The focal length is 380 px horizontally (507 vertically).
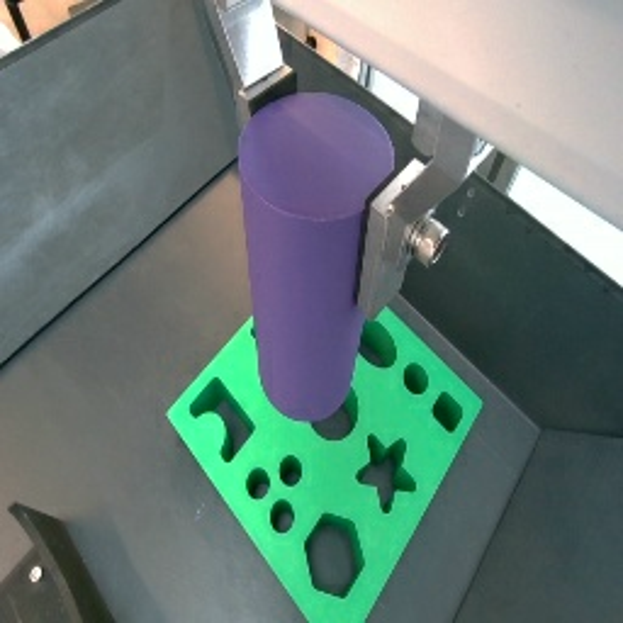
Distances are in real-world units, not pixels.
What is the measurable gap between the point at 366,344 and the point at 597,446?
0.812 ft

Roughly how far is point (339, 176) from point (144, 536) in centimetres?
37.3

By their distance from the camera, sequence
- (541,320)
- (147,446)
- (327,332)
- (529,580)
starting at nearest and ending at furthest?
(327,332) → (529,580) → (541,320) → (147,446)

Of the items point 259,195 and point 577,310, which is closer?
point 259,195

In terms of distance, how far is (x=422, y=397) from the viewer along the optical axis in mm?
389

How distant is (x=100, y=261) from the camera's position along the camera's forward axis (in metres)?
0.490

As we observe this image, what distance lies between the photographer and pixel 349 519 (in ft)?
1.129

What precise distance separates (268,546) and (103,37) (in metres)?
0.502

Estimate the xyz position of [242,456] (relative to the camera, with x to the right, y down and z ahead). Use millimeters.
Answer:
(-60, 104, 363)

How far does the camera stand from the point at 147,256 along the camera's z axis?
51.2 centimetres

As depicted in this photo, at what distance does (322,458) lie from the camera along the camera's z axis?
0.363 metres

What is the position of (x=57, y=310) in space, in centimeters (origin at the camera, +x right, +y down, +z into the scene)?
(-30.7, -0.1, 46.7)

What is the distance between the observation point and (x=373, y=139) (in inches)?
4.94

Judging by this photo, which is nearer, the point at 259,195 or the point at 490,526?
the point at 259,195

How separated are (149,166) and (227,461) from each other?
0.322 m

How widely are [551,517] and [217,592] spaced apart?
1.064 ft

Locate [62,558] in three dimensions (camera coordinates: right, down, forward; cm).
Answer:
(-21.5, 16.5, 33.4)

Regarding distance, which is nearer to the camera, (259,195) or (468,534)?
(259,195)

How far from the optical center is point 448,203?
40.6cm

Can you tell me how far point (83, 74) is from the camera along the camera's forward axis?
1.560 feet

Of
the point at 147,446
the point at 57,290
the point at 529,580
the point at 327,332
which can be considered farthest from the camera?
the point at 57,290

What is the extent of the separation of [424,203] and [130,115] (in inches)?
20.09

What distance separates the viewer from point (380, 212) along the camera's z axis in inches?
4.20
